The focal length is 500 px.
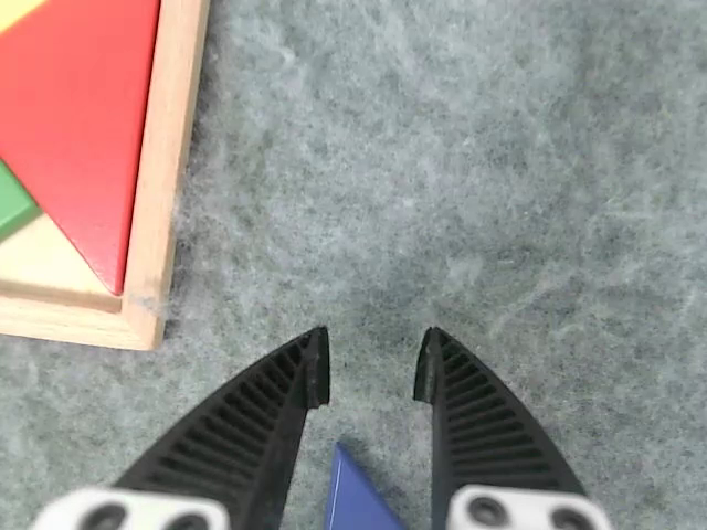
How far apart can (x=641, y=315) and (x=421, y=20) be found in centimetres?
11.3

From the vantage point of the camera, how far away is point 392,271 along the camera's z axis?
0.493 ft

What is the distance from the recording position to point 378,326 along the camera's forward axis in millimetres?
152

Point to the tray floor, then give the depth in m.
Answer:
(44,260), 0.140 m

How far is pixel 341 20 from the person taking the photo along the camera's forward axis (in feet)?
0.466

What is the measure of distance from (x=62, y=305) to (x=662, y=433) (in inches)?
7.43

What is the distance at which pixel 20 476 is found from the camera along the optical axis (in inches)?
5.72

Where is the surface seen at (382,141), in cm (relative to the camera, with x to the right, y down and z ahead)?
(0.6, -3.6, 14.6)

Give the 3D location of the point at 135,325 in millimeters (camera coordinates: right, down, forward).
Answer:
(-62, 16, 136)

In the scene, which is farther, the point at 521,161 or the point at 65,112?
the point at 521,161

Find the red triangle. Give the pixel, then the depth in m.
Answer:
(76,123), 0.129 m

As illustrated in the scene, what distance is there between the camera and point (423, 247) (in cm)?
15.0

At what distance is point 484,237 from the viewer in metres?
0.151

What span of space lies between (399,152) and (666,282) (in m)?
0.094

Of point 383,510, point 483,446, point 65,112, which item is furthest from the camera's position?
point 383,510

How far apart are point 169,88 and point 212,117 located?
0.014m

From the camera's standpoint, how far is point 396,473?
157 mm

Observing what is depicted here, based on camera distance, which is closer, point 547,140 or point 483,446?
point 483,446

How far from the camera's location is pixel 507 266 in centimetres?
15.3
